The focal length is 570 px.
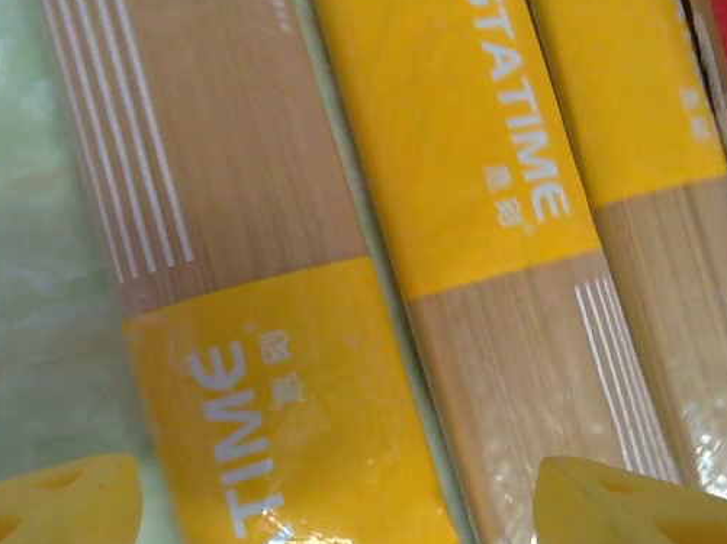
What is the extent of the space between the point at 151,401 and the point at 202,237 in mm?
51

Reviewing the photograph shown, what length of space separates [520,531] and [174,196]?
15.3 centimetres

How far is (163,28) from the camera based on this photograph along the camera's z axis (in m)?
0.176

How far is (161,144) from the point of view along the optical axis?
0.170 m

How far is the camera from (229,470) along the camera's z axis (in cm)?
15.8

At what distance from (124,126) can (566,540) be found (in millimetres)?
157

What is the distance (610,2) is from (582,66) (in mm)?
30

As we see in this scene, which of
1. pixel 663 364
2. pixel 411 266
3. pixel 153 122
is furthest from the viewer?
pixel 663 364

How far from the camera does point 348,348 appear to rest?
0.179 meters

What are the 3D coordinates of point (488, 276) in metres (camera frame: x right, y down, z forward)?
(0.043, 0.001, 0.200)

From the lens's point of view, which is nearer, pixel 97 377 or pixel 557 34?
pixel 97 377

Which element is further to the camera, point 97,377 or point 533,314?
point 533,314

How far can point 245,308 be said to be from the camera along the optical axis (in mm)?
167

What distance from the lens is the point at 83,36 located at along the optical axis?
171 mm

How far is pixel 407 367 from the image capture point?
0.669 ft

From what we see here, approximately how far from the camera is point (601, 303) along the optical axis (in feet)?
0.690

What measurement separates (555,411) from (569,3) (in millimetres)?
166

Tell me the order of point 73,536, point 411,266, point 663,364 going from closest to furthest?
point 73,536 < point 411,266 < point 663,364

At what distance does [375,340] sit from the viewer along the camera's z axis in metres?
0.186

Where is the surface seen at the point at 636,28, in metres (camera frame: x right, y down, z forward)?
(0.112, -0.100, 0.239)

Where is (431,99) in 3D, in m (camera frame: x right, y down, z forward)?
(0.024, -0.062, 0.207)

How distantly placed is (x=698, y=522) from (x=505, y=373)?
0.416 feet

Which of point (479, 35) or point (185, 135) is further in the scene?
point (479, 35)
